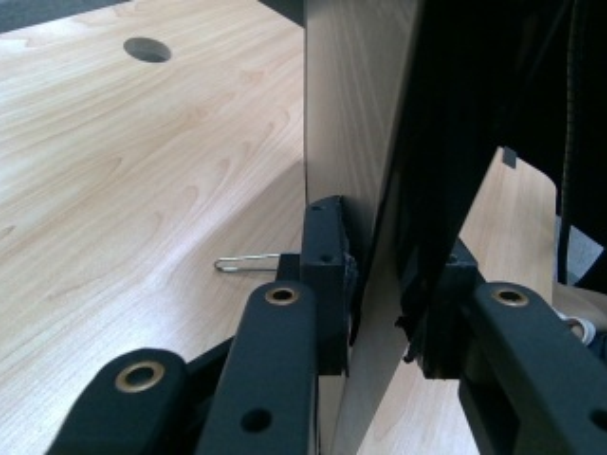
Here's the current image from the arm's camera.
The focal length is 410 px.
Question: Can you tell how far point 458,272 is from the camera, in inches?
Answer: Approx. 3 in.

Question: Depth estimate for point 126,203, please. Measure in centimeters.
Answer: Approx. 33 cm.

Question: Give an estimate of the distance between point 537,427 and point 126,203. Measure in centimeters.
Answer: Approx. 33 cm.

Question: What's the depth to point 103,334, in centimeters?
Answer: Approx. 26 cm.

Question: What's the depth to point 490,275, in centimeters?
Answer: Approx. 41 cm.

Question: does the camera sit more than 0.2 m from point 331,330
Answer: No.

